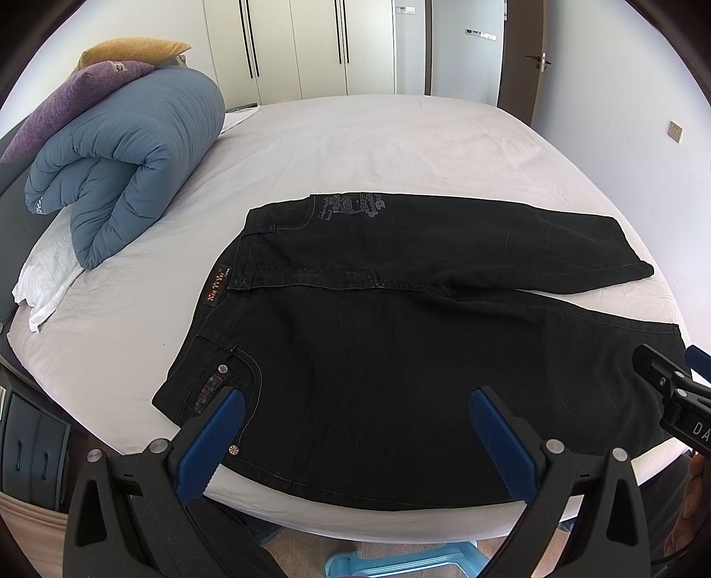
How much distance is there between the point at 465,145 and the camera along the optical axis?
0.609 m

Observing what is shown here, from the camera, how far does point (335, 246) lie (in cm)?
35.4

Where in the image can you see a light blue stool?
[400,560]

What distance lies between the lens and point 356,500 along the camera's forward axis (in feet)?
0.621

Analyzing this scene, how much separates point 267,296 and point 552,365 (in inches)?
13.26

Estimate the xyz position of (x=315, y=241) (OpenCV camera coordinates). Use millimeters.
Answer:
(-54, -87, 362)

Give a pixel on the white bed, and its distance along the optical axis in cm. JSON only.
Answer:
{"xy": [378, 142], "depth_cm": 62.3}

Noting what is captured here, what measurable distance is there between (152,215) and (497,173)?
787 mm

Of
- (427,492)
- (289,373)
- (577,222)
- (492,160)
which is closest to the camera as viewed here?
(427,492)

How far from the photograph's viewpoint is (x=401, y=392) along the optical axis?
24.0 cm

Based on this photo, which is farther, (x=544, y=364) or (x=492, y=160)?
(x=492, y=160)

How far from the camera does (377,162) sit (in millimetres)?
548

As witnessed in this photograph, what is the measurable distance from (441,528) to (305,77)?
2870mm

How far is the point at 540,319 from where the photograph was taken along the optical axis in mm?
268

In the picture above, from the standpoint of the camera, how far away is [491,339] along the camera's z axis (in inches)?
10.37

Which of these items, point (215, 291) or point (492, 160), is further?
point (492, 160)

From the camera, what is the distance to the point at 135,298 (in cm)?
35.7

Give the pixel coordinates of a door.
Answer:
[520,58]

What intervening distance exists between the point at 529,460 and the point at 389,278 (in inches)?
10.26

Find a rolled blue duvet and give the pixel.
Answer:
(129, 165)

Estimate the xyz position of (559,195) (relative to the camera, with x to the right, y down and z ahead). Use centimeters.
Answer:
(46.3, -24.8, 45.2)
